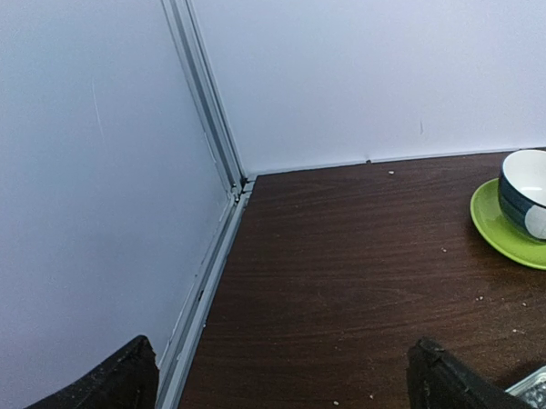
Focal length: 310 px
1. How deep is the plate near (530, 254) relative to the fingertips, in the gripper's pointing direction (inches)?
4.9 in
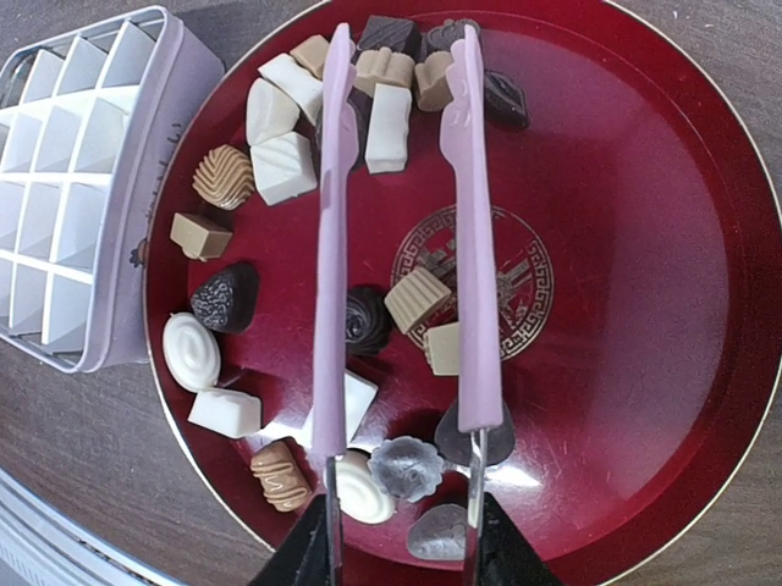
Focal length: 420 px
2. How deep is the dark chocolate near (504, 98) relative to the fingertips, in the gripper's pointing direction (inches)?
4.7 in
